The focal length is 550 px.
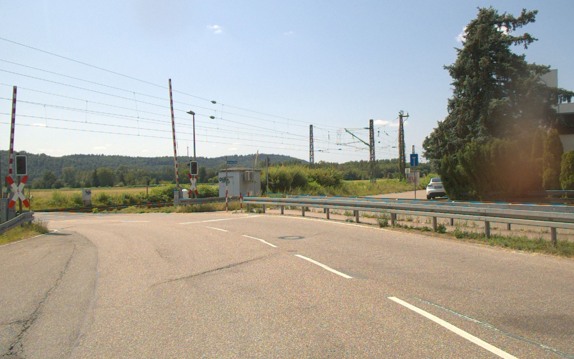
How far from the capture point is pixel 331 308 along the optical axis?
6576 mm

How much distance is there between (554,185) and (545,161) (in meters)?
1.11

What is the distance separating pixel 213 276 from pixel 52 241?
9.07 meters

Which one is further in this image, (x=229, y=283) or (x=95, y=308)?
(x=229, y=283)

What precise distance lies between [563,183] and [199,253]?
1746cm

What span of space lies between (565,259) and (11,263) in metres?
11.0

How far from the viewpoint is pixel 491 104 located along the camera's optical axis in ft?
88.9

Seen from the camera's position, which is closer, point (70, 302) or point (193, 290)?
point (70, 302)

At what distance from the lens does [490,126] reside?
27651mm

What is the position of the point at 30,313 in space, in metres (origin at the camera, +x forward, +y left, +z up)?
(6.66, 3.10, -1.55)

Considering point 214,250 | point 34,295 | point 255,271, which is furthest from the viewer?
point 214,250

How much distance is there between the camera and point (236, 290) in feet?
25.9

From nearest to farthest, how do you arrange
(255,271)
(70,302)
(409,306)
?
1. (409,306)
2. (70,302)
3. (255,271)

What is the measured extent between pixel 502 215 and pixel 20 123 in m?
19.0

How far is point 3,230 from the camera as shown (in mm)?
18024

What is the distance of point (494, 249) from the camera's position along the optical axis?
11930 mm

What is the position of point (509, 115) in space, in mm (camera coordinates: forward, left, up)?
(27739, -11318, 3069)

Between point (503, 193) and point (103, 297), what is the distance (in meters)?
21.6

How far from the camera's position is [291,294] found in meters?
7.49

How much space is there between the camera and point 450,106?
30793mm

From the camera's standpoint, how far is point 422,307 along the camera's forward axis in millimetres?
6615

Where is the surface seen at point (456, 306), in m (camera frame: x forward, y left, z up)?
(6.82, -2.11, -1.52)

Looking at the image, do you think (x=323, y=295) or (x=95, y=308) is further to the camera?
(x=323, y=295)
